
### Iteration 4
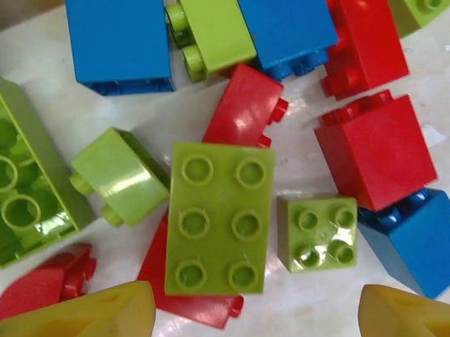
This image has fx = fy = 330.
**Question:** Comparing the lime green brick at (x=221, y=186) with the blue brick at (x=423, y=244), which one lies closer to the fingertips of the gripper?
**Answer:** the lime green brick


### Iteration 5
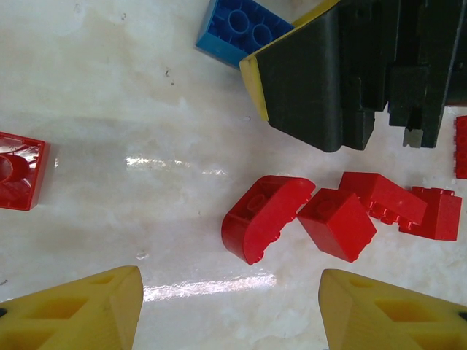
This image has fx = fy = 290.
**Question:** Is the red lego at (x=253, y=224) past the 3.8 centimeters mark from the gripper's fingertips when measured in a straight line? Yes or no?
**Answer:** yes

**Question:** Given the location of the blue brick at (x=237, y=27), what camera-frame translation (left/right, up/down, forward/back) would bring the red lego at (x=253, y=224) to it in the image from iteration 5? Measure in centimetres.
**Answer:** 0.9 centimeters left, 11.3 centimeters up, 0.4 centimeters forward

